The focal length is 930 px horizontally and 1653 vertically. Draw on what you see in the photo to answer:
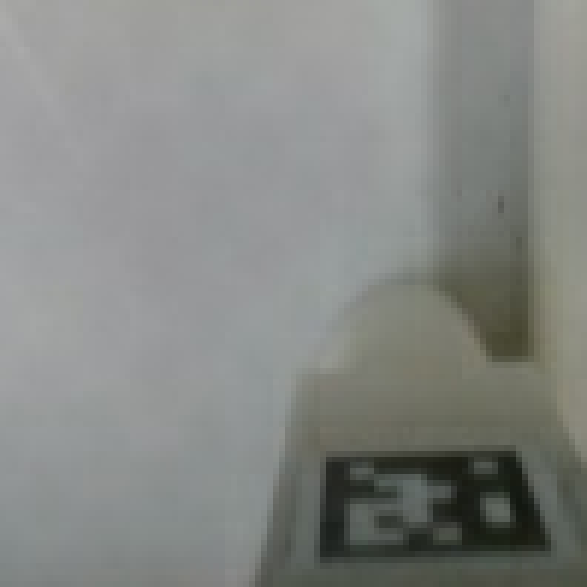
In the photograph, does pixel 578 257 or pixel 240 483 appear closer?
pixel 578 257

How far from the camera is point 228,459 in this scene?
6.07 inches

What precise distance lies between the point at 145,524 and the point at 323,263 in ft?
0.124

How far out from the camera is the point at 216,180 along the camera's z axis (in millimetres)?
150

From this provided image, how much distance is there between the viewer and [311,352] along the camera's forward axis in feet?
0.498

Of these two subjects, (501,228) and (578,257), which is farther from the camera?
(501,228)

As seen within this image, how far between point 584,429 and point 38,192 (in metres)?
0.086

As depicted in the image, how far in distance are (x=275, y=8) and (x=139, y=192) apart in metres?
0.027

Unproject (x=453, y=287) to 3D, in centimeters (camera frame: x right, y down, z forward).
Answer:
(2.6, -0.1, 14.9)

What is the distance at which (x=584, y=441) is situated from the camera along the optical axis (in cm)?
12.5

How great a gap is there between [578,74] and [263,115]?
50 mm

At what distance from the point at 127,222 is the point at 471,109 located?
0.055 metres

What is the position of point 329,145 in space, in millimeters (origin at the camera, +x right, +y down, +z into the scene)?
(6, -13, 148)

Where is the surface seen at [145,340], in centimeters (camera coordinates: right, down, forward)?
(-2.4, 0.4, 15.3)

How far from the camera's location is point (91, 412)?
6.09 inches

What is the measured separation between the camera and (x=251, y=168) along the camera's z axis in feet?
0.490

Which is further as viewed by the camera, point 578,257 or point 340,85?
point 340,85

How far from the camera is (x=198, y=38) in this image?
5.82 inches

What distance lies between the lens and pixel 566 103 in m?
0.122

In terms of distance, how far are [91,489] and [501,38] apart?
0.254 ft

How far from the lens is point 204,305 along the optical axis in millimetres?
152
